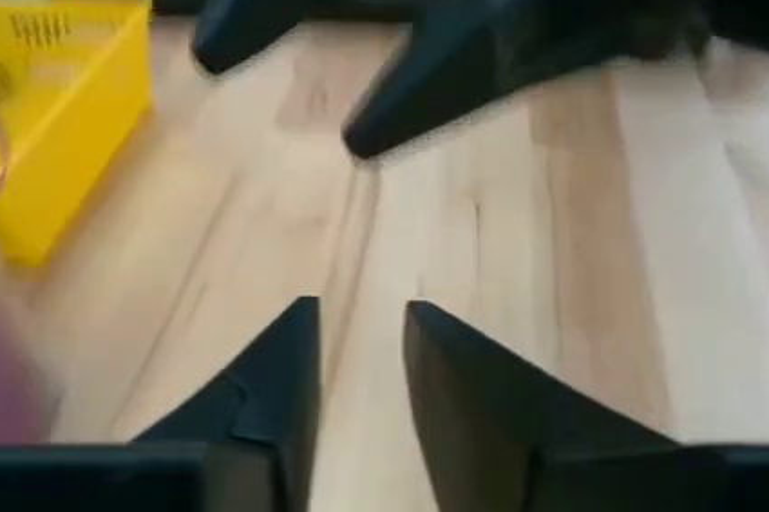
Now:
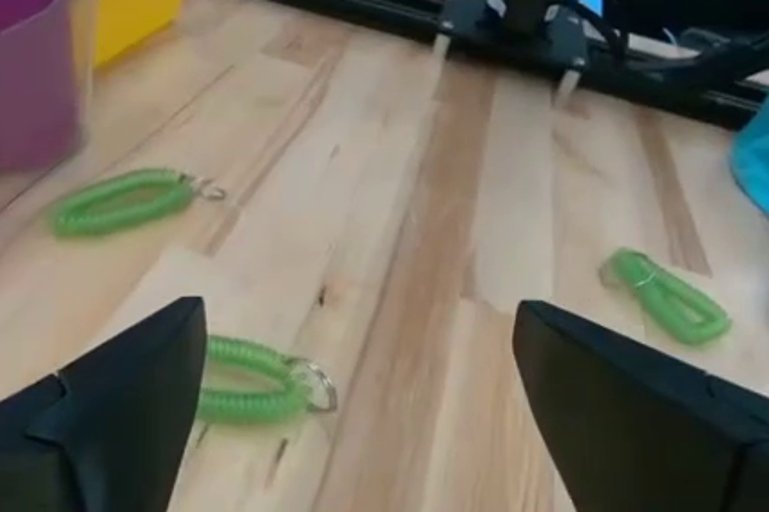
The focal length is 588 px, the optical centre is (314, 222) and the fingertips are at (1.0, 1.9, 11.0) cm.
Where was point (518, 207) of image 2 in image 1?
[726, 333]
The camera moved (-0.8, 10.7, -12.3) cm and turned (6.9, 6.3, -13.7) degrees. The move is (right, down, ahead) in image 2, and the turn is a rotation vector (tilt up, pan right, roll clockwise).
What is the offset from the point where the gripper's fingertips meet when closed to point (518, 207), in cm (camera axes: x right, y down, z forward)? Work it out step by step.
In image 1: (726, 333)
Lens distortion: small
Without the rotation = (726, 333) rotated by (-6.9, -6.3, 13.7) degrees = (606, 484)
Parallax in y = 484 - 207 = 277 px
Pixels from centre = 484 - 222 = 262 px
Depth = (focal length * move down - pixels from centre * move ahead) / parallax = (588 * 10.7 - 262 * (-12.3)) / 277 = (6291.6 - (-3222.6)) / 277 = 9514.2 / 277 = 34.3 cm
Right of the camera = (x - centre x) * depth / focal length = (518 - 314) * 34.3 / 588 = 11.9 cm
Down from the camera = (y - centre y) * depth / focal length = (207 - 222) * 34.3 / 588 = -0.9 cm
From the fingertips = (right, down, depth) - fingertips = (11.9, -0.9, 34.3) - (1.0, 1.9, 11.0) = (10.9, -2.8, 23.3) cm
Is that point where the fingertips would close? no
